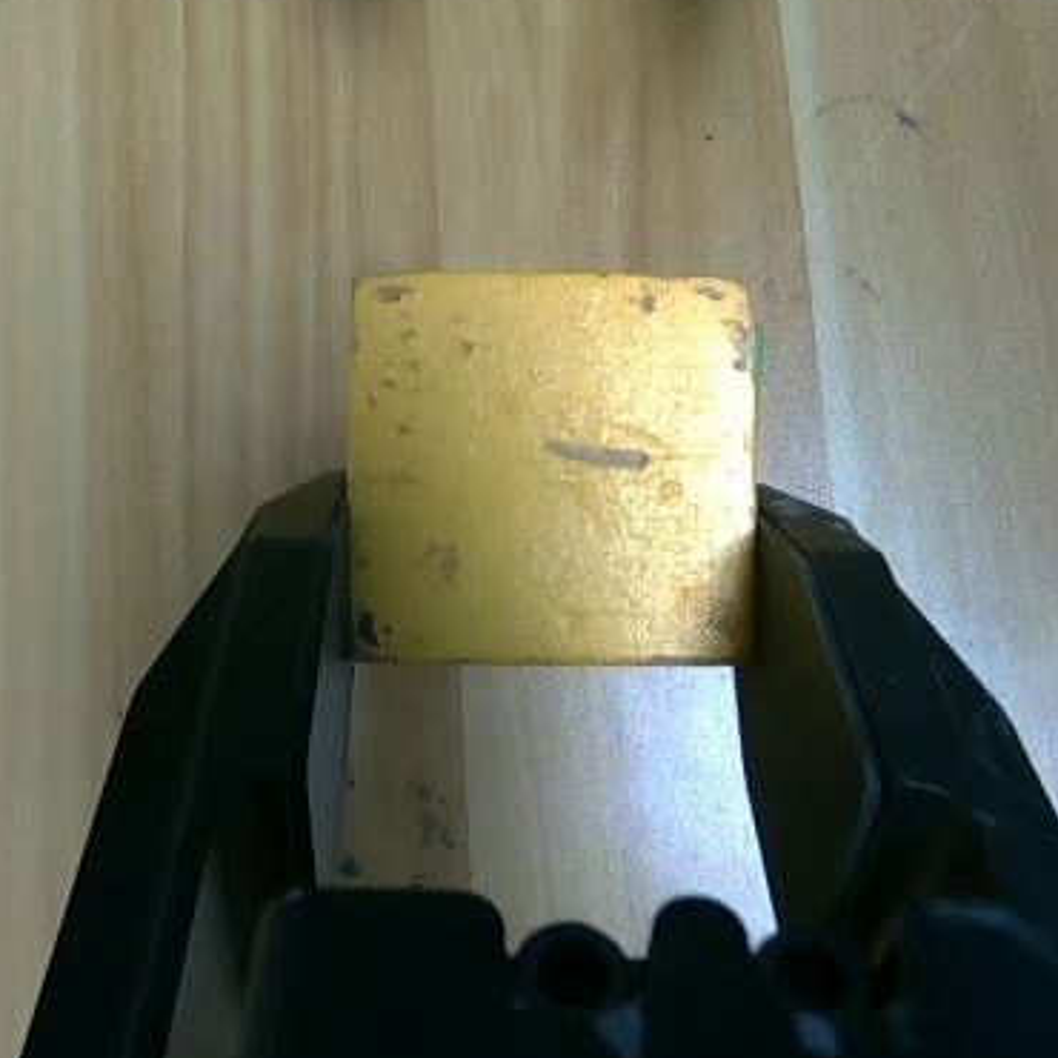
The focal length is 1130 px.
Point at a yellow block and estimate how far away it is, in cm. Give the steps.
Position in the image: (547, 424)
Opposite edges: (350, 468), (750, 468)
Span in pixels = 750 - 350 = 400 px
Actual span ≈ 3.9 cm
Distance from the camera = focal length × actual span / span in pixels = 1130 × 3.9 / 400 = 11.0 cm
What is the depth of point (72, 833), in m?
0.23
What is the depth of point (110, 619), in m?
0.24
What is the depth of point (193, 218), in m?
0.25
